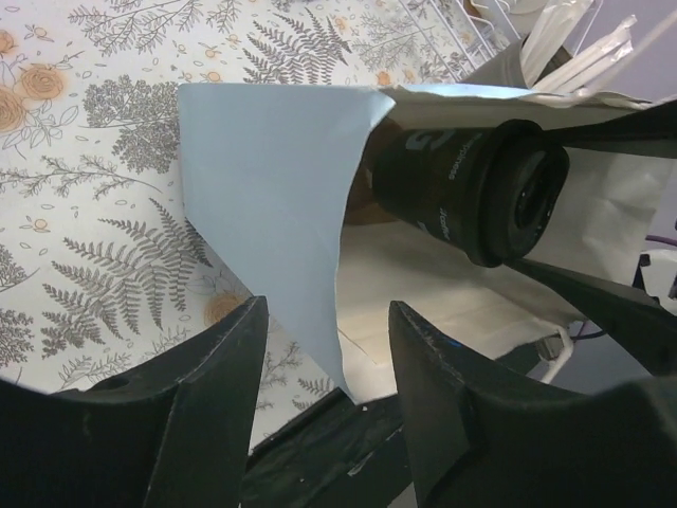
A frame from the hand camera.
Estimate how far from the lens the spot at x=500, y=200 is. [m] Approximately 0.221 metres
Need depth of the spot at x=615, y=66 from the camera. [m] Approximately 0.411 metres
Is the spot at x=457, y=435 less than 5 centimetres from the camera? No
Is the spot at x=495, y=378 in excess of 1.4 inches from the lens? Yes
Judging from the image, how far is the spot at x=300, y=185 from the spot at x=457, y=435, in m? Approximately 0.121 metres
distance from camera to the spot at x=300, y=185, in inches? Approximately 6.6 inches
